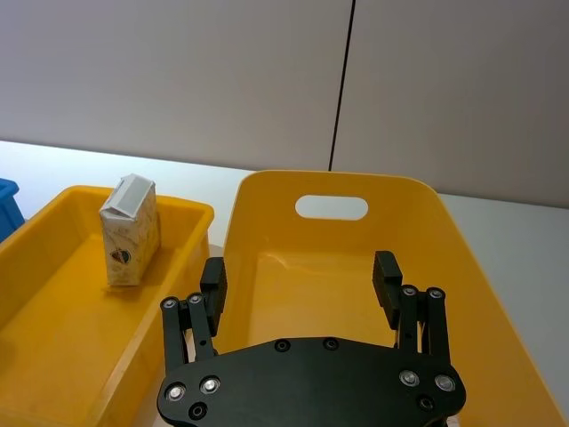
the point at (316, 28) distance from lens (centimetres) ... 38.9
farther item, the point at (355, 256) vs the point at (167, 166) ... point at (167, 166)
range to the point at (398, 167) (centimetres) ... 48.3
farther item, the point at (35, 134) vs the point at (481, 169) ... point at (35, 134)
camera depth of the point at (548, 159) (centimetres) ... 43.6
